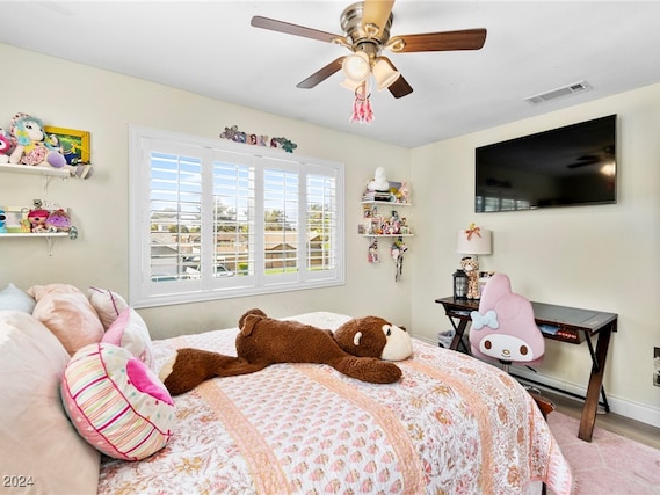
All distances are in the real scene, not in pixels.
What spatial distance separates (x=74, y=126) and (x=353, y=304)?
267 cm

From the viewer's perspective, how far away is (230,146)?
2.71 meters

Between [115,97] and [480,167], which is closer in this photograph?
[115,97]

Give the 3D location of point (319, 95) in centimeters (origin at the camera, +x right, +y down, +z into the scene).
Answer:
(-8, -117, 255)

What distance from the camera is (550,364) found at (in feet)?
9.43

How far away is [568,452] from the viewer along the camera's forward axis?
203 cm

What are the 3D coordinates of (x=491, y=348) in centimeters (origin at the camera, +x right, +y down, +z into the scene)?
(119, 75, 242)

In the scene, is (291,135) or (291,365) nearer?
(291,365)

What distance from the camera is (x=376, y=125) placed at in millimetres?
3222

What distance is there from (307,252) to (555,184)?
87.8 inches

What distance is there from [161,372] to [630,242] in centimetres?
318

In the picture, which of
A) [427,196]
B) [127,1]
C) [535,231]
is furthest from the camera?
[427,196]

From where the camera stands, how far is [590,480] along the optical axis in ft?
5.87

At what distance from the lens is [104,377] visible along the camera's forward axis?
887 millimetres

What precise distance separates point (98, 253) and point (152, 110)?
1054 mm

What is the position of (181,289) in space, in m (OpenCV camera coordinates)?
(-1.11, 0.31, 2.52)

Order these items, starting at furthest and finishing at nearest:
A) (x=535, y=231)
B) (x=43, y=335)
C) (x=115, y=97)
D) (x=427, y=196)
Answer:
(x=427, y=196) > (x=535, y=231) > (x=115, y=97) > (x=43, y=335)

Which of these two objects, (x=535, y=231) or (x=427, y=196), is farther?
(x=427, y=196)

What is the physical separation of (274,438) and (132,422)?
40 cm

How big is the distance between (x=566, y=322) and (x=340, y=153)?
2.42m

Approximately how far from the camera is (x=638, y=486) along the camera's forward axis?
1.74 meters

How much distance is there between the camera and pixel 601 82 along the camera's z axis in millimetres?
2275

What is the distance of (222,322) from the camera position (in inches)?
107
